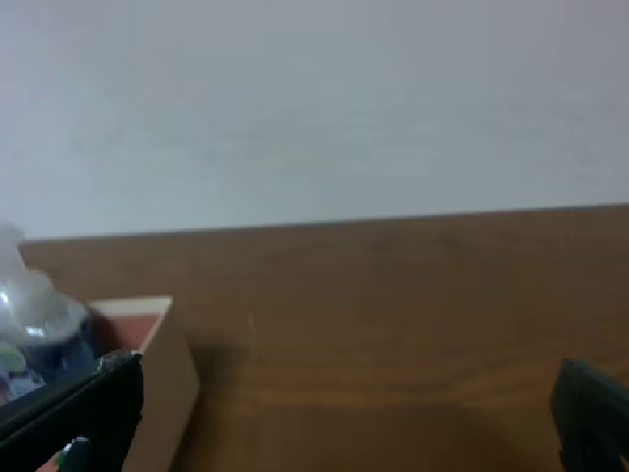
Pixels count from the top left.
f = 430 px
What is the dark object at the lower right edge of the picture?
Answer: It looks like one of the gripper's own fingers.
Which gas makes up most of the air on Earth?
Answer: Nitrogen
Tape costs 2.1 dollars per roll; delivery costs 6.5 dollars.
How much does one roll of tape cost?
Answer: One roll of tape costs 2.1 dollars.
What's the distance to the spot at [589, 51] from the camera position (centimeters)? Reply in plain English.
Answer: The camera sees the spot at [589, 51] at a depth of 48.4 centimetres.
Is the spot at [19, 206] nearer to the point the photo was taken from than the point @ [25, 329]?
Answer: nope
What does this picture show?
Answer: It shows a brown wooden surface against a pale wall, with an open box holding some clear and dark items at the left and dark gripper fingers at the lower edges.
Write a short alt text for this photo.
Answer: Blurry view of a wooden surface and a partly visible box, seen from between two gripper fingers.
